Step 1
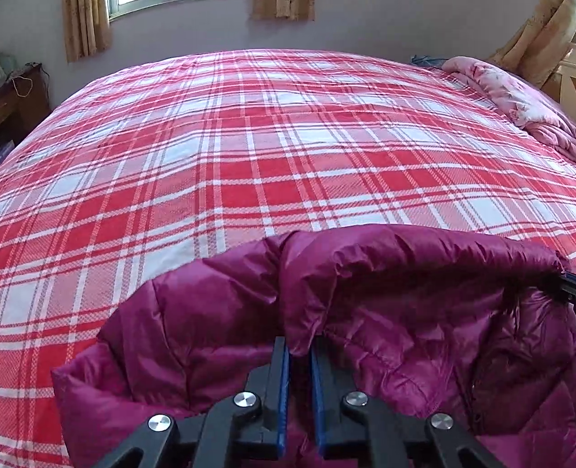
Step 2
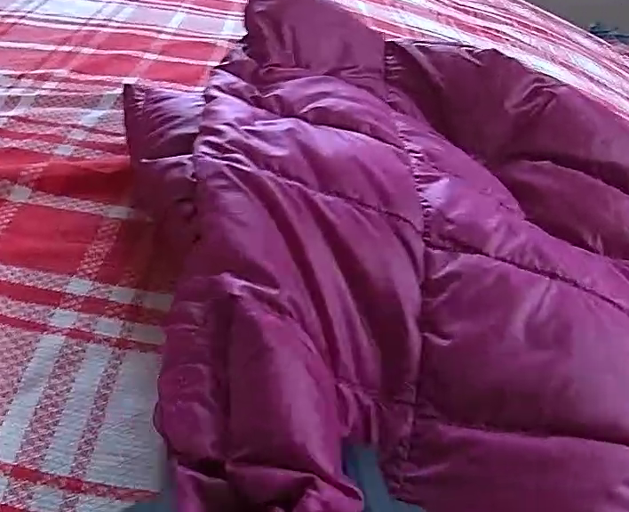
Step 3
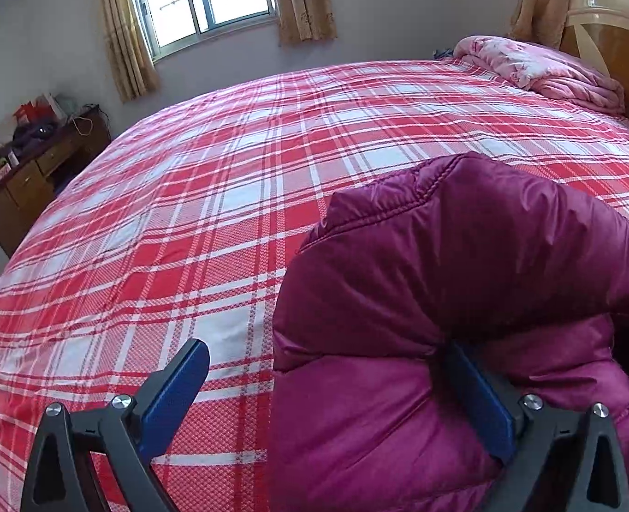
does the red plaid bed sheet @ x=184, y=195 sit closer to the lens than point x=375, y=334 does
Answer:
no
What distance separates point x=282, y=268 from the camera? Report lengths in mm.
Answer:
205 millimeters
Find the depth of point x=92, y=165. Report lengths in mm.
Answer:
634 millimeters
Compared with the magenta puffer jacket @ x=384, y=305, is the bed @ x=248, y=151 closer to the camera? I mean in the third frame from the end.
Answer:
no
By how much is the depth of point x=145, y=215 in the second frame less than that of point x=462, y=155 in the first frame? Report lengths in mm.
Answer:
144 millimeters
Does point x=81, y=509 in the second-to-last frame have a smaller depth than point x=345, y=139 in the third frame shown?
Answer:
yes
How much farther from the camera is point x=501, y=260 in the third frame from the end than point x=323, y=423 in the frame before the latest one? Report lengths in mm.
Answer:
26 millimeters
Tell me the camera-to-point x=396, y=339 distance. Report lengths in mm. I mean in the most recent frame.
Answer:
94 millimeters
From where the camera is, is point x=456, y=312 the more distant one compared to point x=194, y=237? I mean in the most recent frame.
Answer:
no
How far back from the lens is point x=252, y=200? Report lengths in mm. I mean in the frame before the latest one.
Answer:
129 millimeters
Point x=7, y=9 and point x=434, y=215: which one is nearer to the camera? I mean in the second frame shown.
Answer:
point x=434, y=215
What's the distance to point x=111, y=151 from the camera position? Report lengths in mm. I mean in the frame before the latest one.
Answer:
214 millimeters
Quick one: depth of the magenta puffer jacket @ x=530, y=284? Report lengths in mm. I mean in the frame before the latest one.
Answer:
137 millimeters
